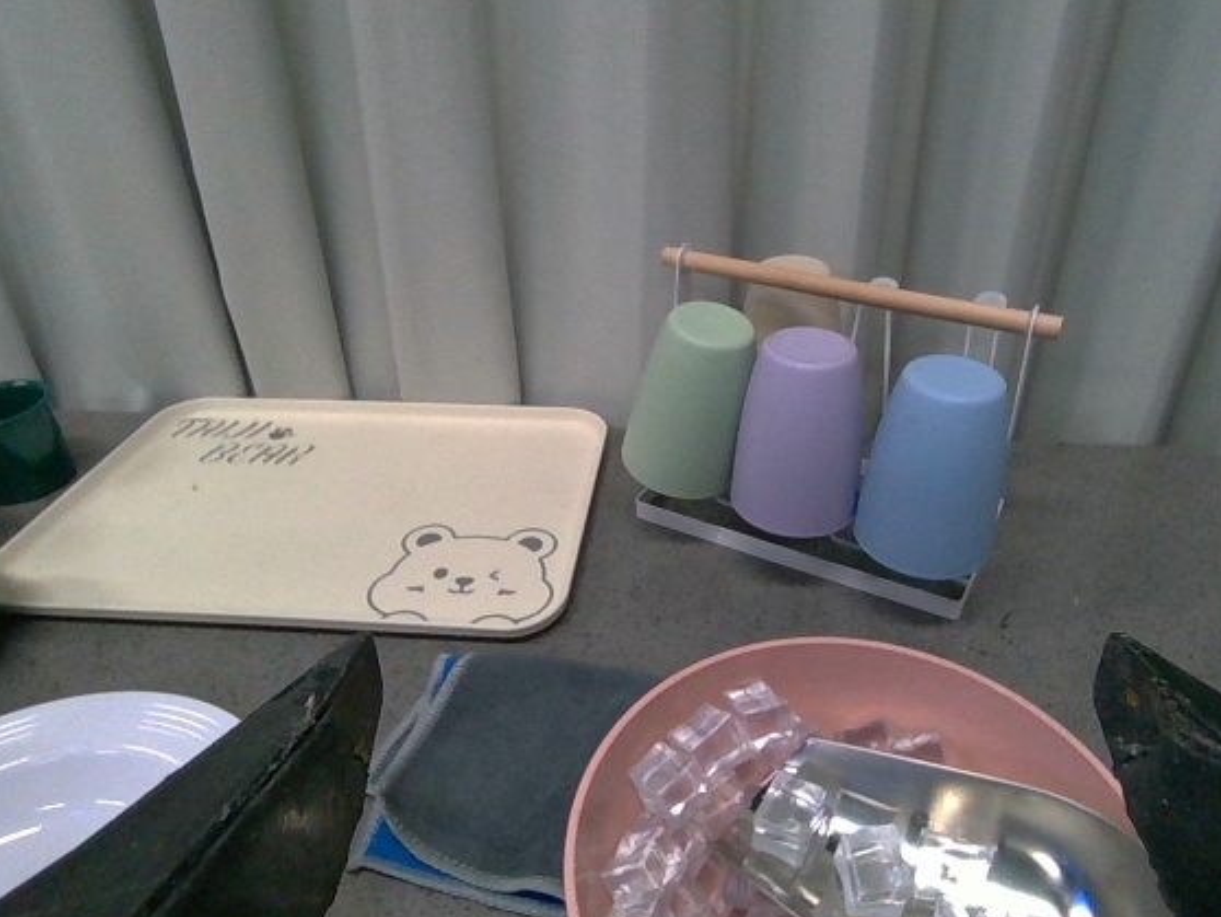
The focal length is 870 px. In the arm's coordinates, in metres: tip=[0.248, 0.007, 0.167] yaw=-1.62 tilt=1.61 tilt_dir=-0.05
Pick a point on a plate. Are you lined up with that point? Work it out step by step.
Plate: at (42, 775)
Going straight down, the gripper lands: below the picture
Error right in the picture ≈ -0.303 m
Error up in the picture ≈ 0.212 m
Picture right, in the arm's axes = (cos(yaw), sin(yaw)) = (cos(-1.62), sin(-1.62)) = (-0.049, -0.999)
Picture up, in the arm's axes = (-sin(yaw), cos(yaw)) = (0.999, -0.049)
Move = error right · picture right + error up · picture up = -0.303 · (-0.049, -0.999) + 0.212 · (0.999, -0.049) = (0.227, 0.292) m
Target = tip + move = (0.248, 0.007) + (0.227, 0.292) = (0.475, 0.299) m
Distance to move = √(0.227² + 0.292²) = 0.370 m
Lined up (within 0.02 m)? 0.370 ≥ 0.02, so no
